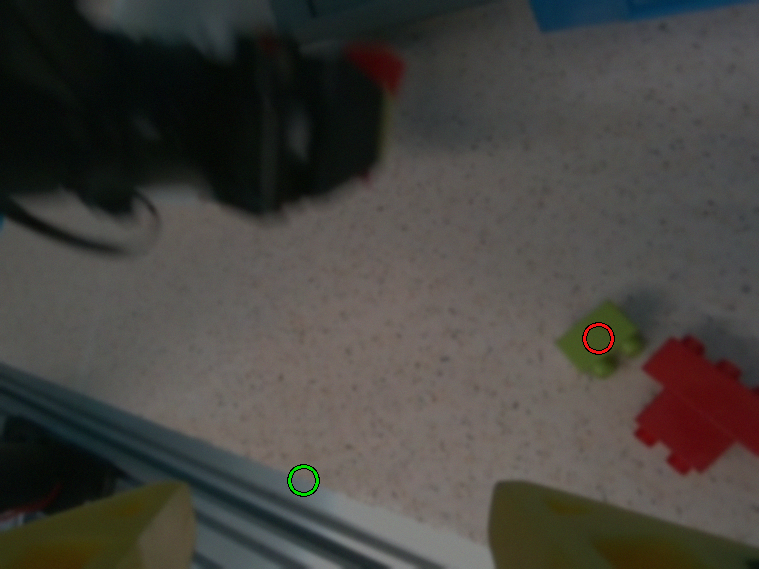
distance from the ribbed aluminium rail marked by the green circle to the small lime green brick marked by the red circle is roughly 20.9 centimetres
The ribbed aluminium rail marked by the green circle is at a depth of 35.9 centimetres.
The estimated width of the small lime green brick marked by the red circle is 3.2 centimetres.
